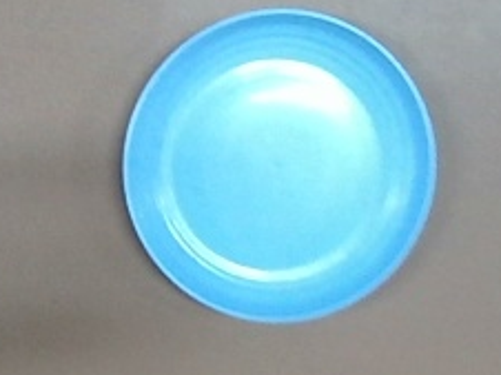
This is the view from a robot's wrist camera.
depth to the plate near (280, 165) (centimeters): 55.6
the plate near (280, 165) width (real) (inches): 7.9
